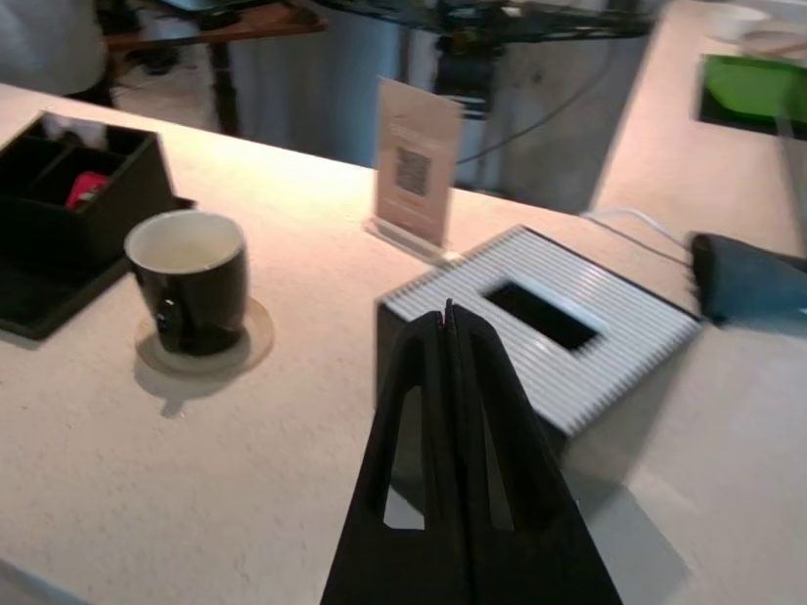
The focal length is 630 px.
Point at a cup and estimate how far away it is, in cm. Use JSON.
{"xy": [184, 245], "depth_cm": 52.9}
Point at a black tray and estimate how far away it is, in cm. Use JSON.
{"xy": [6, 294], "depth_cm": 57.2}
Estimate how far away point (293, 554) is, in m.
0.40
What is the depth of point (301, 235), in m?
0.67
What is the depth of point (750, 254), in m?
0.59
